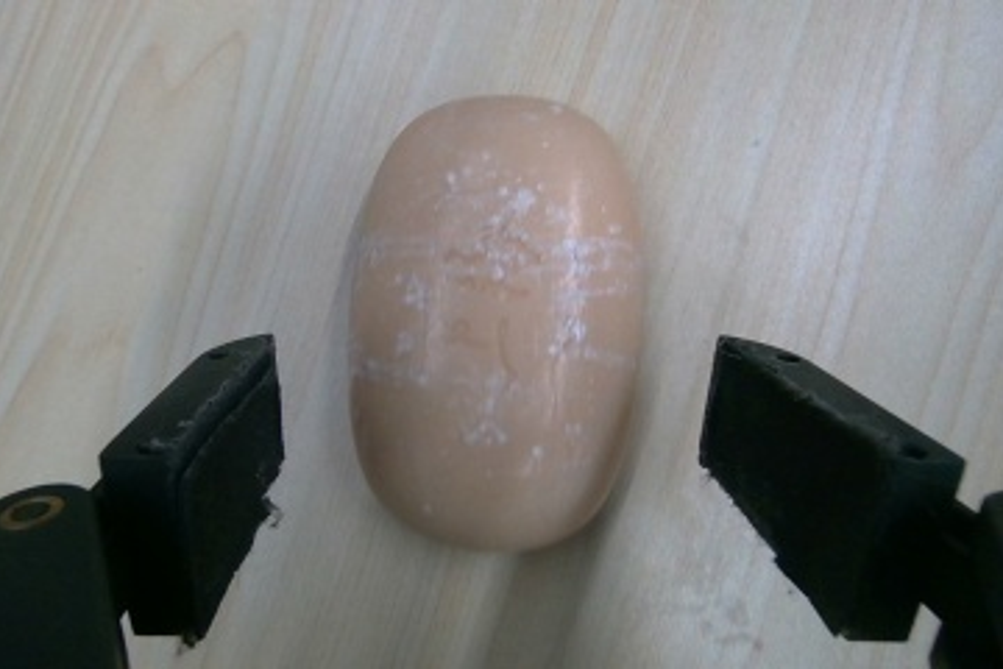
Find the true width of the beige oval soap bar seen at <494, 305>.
2.2 in
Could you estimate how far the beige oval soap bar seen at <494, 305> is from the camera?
4.4 in
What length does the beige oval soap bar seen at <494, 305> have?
3.5 in
